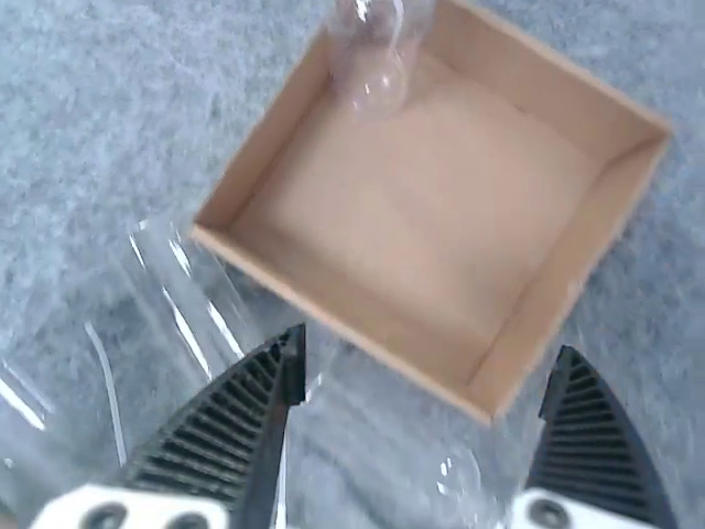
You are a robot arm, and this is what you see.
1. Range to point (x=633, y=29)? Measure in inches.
12.9 in
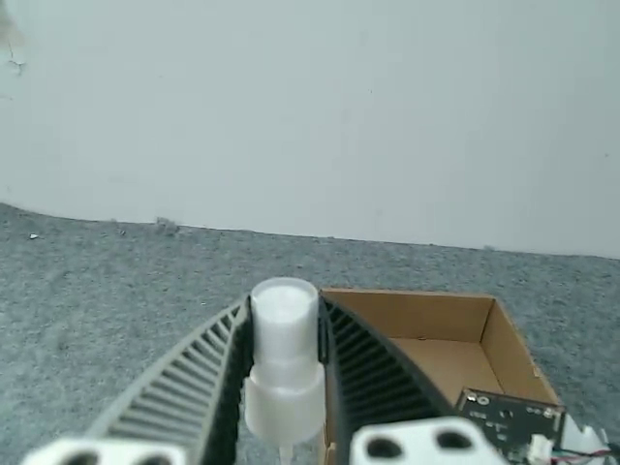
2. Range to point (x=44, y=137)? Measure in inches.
22.5 in
